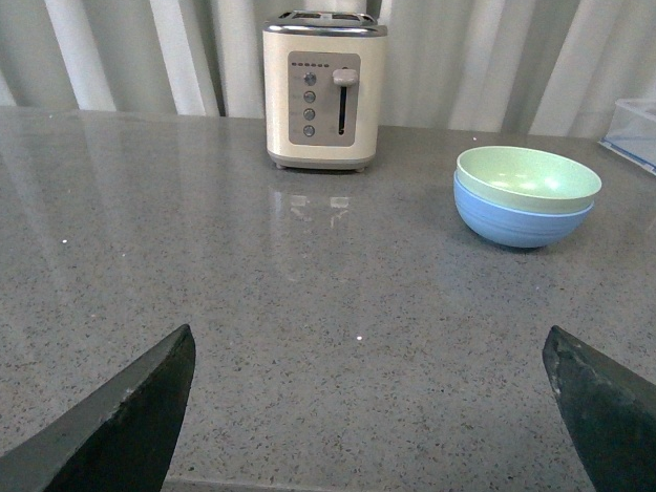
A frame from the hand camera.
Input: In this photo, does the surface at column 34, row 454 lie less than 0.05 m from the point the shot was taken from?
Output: No.
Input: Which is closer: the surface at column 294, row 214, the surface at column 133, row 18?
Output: surface at column 294, row 214
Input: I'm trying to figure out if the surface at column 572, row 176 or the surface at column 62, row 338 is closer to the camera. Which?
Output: surface at column 62, row 338
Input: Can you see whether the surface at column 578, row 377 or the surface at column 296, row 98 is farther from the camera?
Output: surface at column 296, row 98
